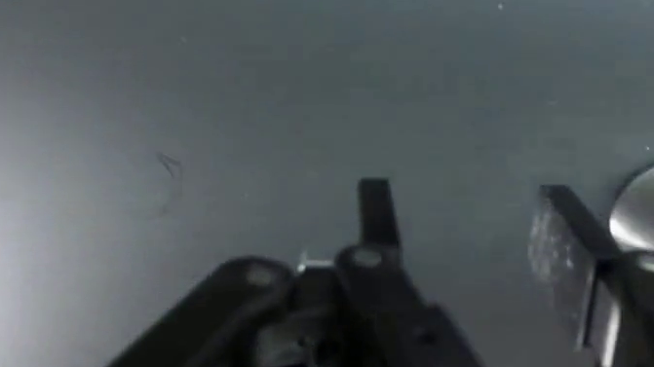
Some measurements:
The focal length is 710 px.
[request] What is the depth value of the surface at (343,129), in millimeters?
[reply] 555 millimeters
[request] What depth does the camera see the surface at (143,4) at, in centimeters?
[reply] 53.5 centimeters
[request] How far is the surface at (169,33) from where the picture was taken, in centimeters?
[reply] 54.1 centimeters
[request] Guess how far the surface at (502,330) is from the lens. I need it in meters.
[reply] 0.597 meters
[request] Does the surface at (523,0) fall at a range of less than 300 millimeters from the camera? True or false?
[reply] False
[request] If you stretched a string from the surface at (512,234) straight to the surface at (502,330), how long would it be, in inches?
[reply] 3.3 inches
